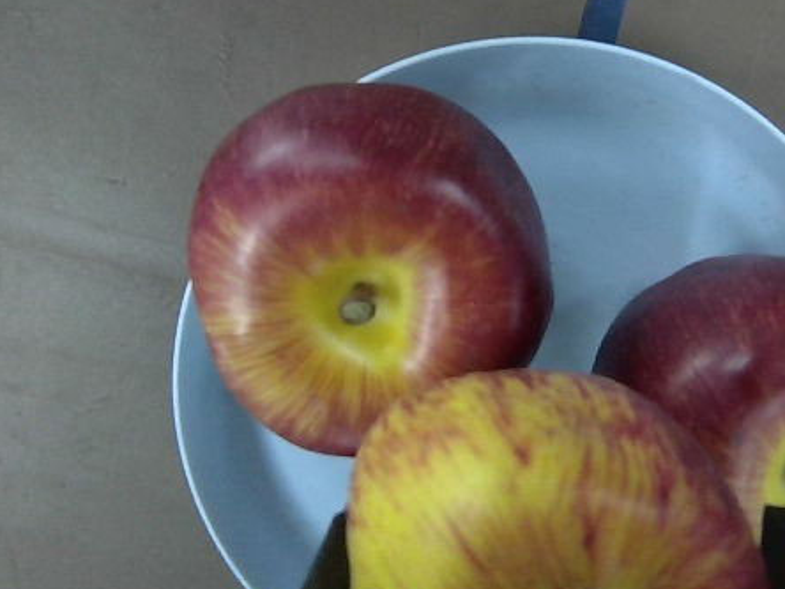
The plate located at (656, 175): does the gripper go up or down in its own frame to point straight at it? Up.
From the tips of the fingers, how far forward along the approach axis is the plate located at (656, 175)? 5.6 cm.
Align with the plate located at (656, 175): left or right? Right.
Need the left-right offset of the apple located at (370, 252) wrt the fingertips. 3.7 cm to the left.
